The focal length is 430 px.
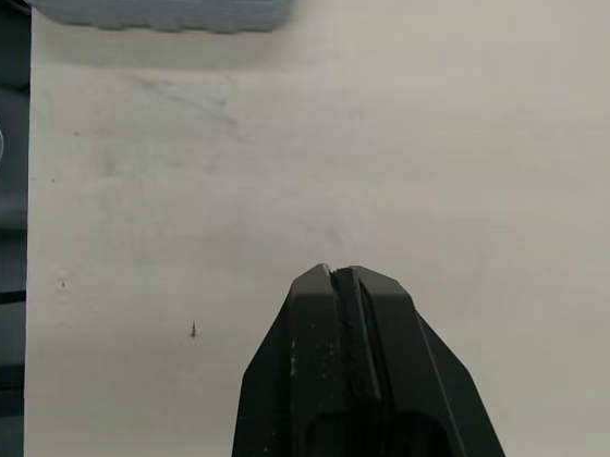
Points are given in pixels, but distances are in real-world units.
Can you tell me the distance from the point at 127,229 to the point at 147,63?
0.073 m

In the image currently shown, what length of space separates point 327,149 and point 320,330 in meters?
0.136

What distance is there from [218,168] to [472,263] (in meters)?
0.123

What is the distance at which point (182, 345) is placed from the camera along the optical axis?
0.180m

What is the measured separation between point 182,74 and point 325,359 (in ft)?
0.538

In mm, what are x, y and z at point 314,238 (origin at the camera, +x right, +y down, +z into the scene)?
(4, 5, 189)

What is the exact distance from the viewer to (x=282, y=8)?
0.182 meters

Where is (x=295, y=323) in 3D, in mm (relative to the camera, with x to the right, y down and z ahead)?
(-2, 15, 67)

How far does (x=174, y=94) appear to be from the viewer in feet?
0.615

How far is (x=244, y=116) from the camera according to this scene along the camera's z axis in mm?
190

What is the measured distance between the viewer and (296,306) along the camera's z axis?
71 mm

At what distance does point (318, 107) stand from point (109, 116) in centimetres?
9.1

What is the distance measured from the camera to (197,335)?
0.181m

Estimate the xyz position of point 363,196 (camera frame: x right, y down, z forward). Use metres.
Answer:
(0.026, -0.014, 0.193)

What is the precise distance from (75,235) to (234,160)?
0.074 m

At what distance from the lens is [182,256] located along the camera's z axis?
0.183m

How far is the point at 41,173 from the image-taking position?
18.0cm

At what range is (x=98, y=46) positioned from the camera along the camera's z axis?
0.609 ft
